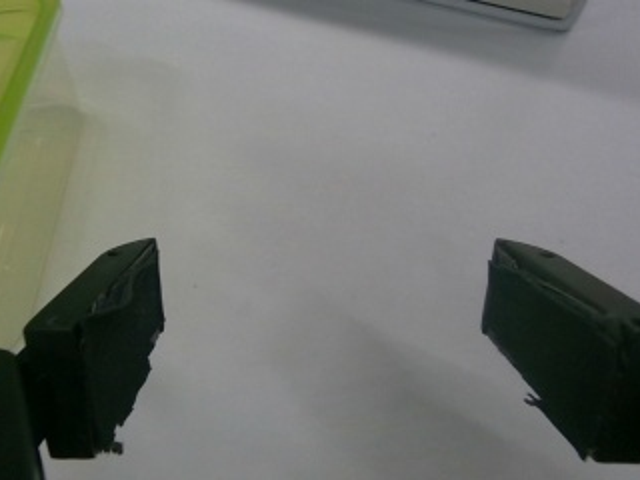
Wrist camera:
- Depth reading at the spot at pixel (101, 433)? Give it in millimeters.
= 64
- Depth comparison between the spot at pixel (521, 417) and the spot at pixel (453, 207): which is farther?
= spot at pixel (453, 207)
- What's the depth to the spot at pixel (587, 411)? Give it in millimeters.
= 71
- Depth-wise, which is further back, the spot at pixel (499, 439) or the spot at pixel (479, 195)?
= spot at pixel (479, 195)
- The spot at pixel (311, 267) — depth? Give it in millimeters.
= 153
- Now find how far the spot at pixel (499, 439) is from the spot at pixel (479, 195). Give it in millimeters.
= 85
